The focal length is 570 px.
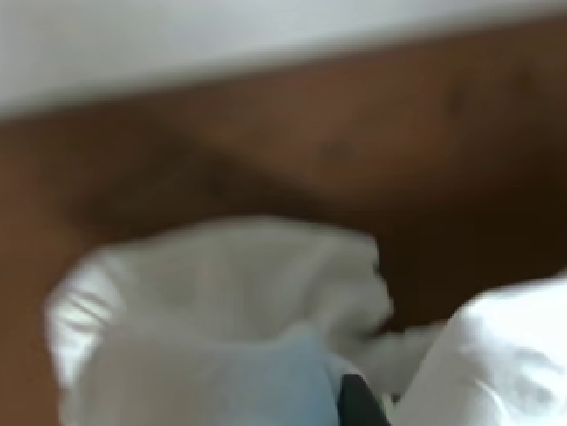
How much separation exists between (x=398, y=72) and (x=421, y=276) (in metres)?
0.20

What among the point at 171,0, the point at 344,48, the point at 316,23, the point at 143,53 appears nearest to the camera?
the point at 171,0

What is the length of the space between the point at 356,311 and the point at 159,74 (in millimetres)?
257

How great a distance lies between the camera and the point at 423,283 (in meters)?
0.46

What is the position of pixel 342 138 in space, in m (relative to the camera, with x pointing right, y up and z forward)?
(0.053, 0.066, 0.501)

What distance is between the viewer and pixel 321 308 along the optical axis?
1.399 feet

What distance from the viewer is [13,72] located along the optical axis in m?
0.42

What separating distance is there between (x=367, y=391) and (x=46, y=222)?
1.308ft

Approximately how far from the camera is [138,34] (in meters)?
0.43

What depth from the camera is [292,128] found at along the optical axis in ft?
1.64

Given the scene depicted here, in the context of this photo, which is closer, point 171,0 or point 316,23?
point 171,0

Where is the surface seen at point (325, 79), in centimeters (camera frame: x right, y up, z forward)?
(3.9, 12.4, 52.3)

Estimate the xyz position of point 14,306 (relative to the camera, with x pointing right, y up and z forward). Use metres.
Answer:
(-0.189, -0.066, 0.408)

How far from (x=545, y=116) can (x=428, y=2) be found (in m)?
0.16

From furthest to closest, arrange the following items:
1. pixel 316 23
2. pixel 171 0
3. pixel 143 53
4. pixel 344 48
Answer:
pixel 344 48
pixel 316 23
pixel 143 53
pixel 171 0

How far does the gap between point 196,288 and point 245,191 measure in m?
0.10

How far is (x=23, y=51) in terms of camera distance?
409 millimetres

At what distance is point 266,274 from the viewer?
0.43 metres

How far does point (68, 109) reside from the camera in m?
0.47

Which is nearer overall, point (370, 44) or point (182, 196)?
point (182, 196)

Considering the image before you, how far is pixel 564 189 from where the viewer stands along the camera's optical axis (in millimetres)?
516

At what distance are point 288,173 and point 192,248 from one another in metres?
0.10

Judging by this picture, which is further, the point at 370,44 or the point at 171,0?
the point at 370,44
